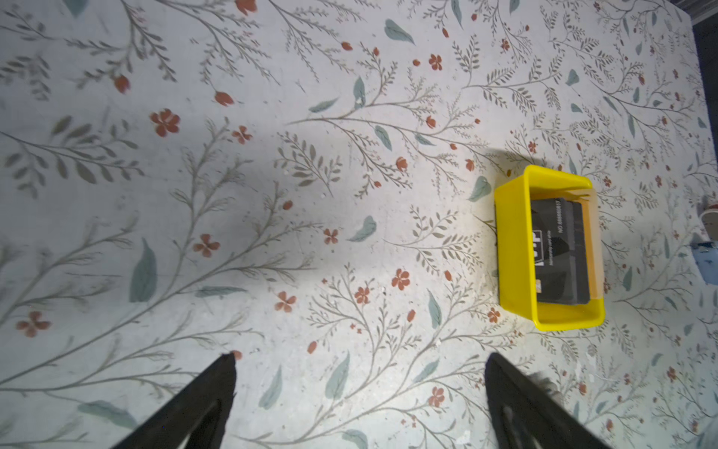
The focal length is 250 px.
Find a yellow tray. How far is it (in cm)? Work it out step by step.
Location: (542, 183)
Opposite edges: (498, 250), (600, 245)
Span in the image = sqrt((600 - 498)**2 + (250 - 245)**2) = 102 px
Actual span ~ 9.2 cm
Depth = focal length * actual span / span in the image = 250 * 9.2 / 102 = 22.5 cm
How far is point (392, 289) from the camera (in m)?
0.207
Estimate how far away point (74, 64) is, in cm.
15.1
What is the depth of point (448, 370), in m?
0.217
